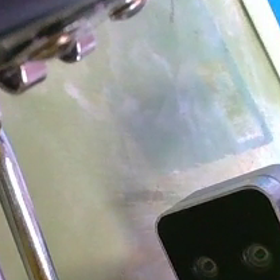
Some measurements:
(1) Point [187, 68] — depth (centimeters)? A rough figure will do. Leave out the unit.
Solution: 27
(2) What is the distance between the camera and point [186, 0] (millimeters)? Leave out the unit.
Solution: 286
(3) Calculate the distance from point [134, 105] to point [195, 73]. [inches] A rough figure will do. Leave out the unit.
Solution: 3
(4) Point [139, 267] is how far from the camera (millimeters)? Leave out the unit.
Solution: 185
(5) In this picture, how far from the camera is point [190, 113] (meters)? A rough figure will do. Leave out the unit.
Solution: 0.25
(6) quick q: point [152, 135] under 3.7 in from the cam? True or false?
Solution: false
